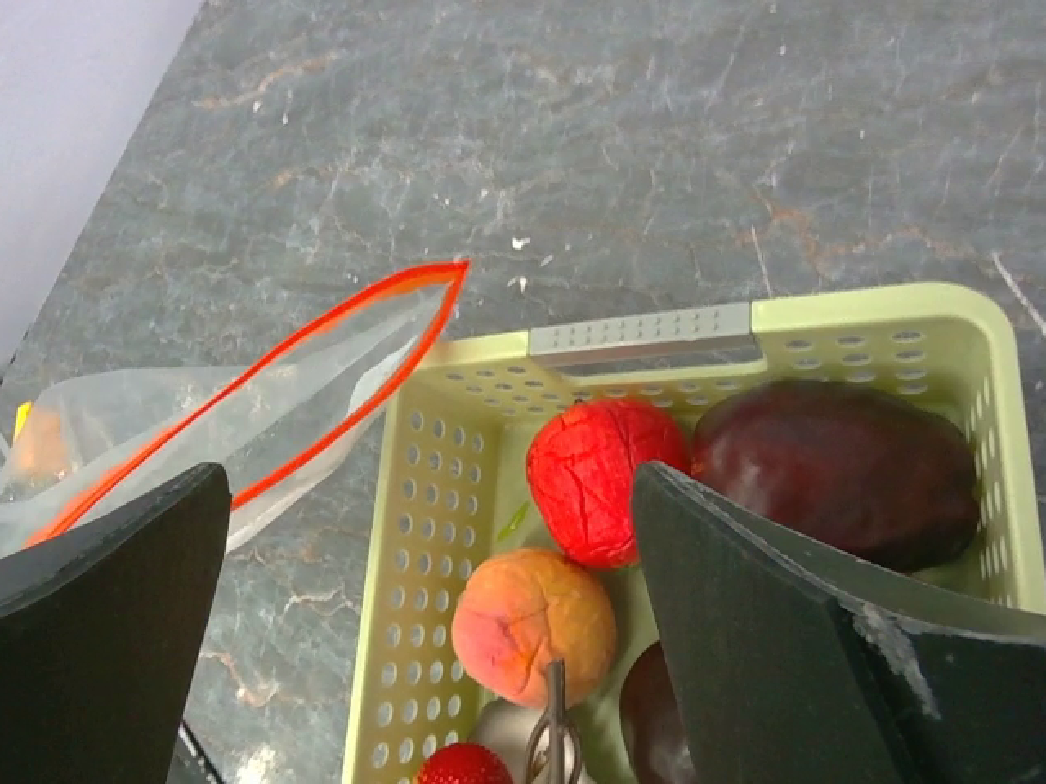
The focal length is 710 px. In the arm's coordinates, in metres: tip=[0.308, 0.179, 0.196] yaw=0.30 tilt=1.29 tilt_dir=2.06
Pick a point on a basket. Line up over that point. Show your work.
Basket: pixel (914, 338)
Going straight down, the gripper lands at: (678, 561)
Gap right in the image ~ 0.095 m
Gap up in the image ~ 0.051 m
Image right, in the arm's axes = (cos(yaw), sin(yaw)) = (cos(0.30), sin(0.30)) = (0.955, 0.296)
Image up, in the arm's axes = (-sin(yaw), cos(yaw)) = (-0.296, 0.955)
Move = gap right * image right + gap up * image up = 0.095 * (0.955, 0.296) + 0.051 * (-0.296, 0.955) = (0.076, 0.077) m
Target = tip + move = (0.308, 0.179) + (0.076, 0.077) = (0.384, 0.256) m
Length of the move = sqrt(0.076**2 + 0.077**2) = 0.108 m
Lined up before the move (within 0.02 m)? 0.108 >= 0.02, so no
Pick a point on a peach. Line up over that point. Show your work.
Peach: pixel (533, 611)
Going straight down, the gripper lands at: (678, 561)
Gap right in the image ~ -0.038 m
Gap up in the image ~ -0.022 m
Image right, in the arm's axes = (cos(yaw), sin(yaw)) = (cos(0.30), sin(0.30)) = (0.955, 0.296)
Image up, in the arm's axes = (-sin(yaw), cos(yaw)) = (-0.296, 0.955)
Move = gap right * image right + gap up * image up = -0.038 * (0.955, 0.296) + (-0.022) * (-0.296, 0.955) = (-0.030, -0.032) m
Target = tip + move = (0.308, 0.179) + (-0.030, -0.032) = (0.278, 0.147) m
Length of the move = sqrt((-0.030)**2 + (-0.032)**2) = 0.044 m
Lined up before the move (within 0.02 m)? 0.044 >= 0.02, so no
